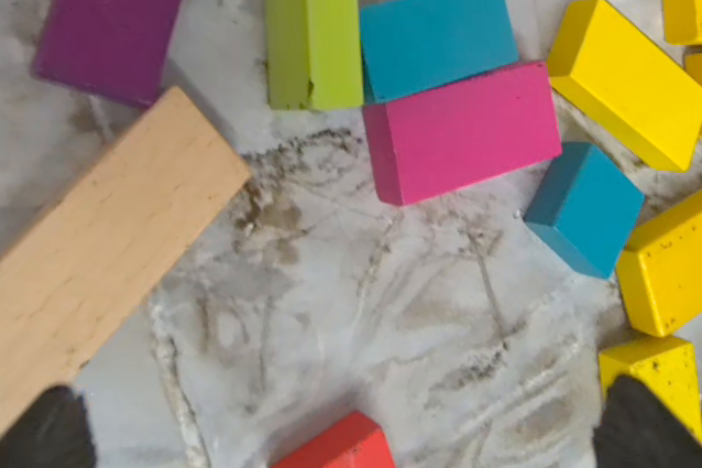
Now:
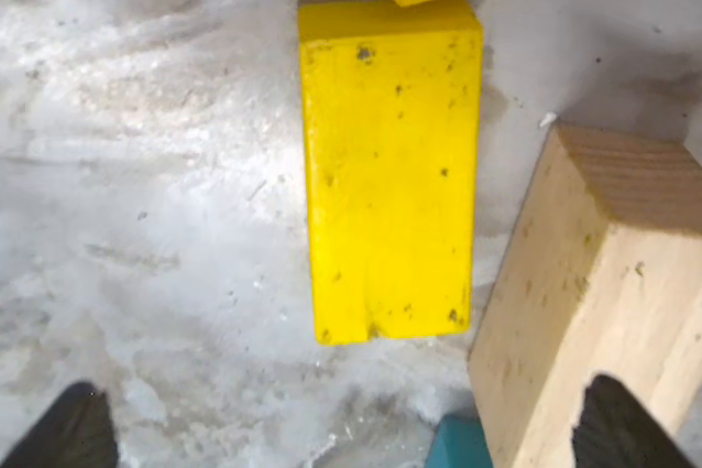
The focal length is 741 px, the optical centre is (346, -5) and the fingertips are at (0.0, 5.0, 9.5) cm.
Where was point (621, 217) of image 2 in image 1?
out of view
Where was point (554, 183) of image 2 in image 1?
out of view
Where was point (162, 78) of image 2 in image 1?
[541, 413]
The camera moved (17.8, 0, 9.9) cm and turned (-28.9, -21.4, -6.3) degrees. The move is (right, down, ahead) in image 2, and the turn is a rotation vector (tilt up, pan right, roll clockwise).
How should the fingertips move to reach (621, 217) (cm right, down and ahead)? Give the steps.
Same point in image 1: out of view, so can't triangulate
Depth by eye ≈ 11.9 cm
Right of the camera ≈ 4.4 cm
Down from the camera ≈ 3.3 cm
From the fingertips = (right, down, depth) − fingertips = (4.4, 3.3, 11.9) − (0.0, 5.0, 9.5) = (4.4, -1.7, 2.4) cm
Between the fingers? no
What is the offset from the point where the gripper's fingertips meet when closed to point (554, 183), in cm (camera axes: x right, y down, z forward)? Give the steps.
Same point in image 1: out of view, so can't triangulate
Depth by eye ≈ 13.8 cm
Right of the camera ≈ 3.9 cm
Down from the camera ≈ 3.3 cm
From the fingertips = (right, down, depth) − fingertips = (3.9, 3.3, 13.8) − (0.0, 5.0, 9.5) = (3.9, -1.7, 4.3) cm
Between the fingers? no
